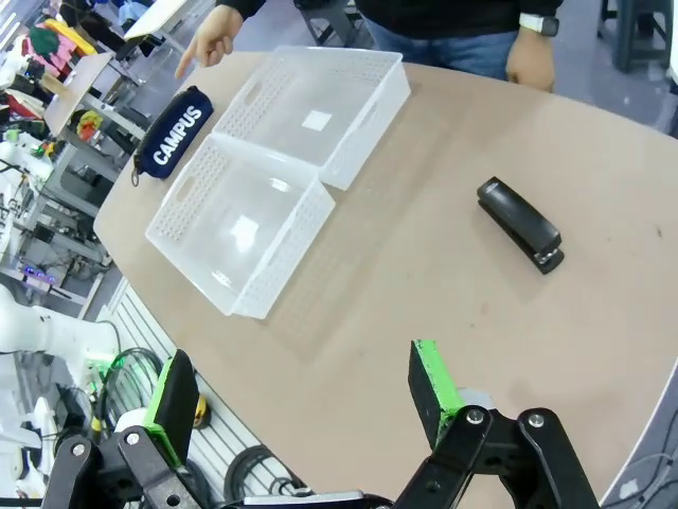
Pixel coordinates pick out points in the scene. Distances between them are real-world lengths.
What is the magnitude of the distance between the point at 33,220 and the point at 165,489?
212.1 centimetres

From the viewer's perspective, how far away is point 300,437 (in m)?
0.437

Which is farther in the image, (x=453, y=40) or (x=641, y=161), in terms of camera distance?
(x=453, y=40)

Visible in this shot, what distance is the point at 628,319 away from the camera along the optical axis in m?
0.315

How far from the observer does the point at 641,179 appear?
347mm

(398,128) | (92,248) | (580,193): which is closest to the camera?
(580,193)

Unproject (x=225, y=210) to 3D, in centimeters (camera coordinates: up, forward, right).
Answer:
(9.0, 64.0, -19.7)

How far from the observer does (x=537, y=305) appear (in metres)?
0.368

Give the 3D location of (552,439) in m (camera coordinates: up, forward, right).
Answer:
(-0.046, 0.082, 0.055)

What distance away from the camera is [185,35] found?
11.000 ft

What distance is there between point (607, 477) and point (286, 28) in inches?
118.06

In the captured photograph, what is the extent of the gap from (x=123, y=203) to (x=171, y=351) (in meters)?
0.390

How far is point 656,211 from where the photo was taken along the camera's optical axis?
1.078 ft

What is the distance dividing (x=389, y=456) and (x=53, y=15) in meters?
4.041

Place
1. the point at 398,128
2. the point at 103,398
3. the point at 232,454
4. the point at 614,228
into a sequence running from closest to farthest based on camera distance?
the point at 614,228 → the point at 398,128 → the point at 232,454 → the point at 103,398

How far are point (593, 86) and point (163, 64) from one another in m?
3.762

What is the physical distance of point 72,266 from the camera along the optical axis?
9.319ft

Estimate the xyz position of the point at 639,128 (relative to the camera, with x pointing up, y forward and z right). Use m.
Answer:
(0.170, 0.363, 0.383)

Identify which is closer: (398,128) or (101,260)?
(398,128)

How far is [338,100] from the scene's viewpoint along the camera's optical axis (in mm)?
609

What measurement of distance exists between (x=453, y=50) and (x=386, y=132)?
234mm

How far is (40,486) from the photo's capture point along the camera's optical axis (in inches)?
28.88

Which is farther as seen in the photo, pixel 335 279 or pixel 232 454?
pixel 232 454
